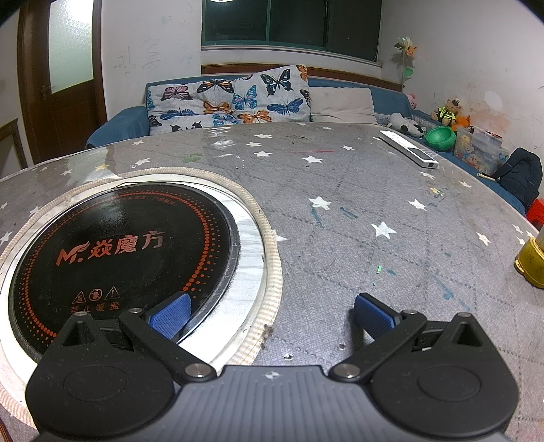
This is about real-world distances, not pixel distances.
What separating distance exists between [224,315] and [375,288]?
104mm

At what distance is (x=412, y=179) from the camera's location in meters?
0.321

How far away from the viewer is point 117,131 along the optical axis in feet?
3.230

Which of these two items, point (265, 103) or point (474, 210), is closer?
point (474, 210)

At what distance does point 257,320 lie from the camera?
0.143 meters

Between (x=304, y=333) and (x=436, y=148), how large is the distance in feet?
6.371

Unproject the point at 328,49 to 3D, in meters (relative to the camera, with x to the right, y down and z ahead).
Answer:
(0.624, -2.068, 2.210)

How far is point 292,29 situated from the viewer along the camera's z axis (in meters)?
2.030

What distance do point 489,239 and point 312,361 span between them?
26.2 cm

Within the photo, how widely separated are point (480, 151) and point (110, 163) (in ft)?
6.625

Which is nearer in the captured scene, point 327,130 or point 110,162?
point 110,162

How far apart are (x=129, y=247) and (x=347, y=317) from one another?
179mm

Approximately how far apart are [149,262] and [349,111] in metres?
1.982

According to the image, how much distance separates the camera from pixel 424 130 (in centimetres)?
178.0

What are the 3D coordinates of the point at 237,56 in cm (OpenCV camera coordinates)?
(-32.7, -164.2, 190.0)

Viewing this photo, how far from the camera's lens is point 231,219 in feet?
0.746

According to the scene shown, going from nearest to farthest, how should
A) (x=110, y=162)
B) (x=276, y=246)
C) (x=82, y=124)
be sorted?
1. (x=276, y=246)
2. (x=110, y=162)
3. (x=82, y=124)

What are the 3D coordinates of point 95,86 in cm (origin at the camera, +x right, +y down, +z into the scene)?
(-134.2, -112.0, 130.2)

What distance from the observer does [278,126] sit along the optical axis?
1.577 feet

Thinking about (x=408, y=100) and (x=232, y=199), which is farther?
(x=408, y=100)

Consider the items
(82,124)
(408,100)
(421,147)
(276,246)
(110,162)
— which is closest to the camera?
(276,246)

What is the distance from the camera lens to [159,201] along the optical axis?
0.247 metres

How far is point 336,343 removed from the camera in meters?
0.132
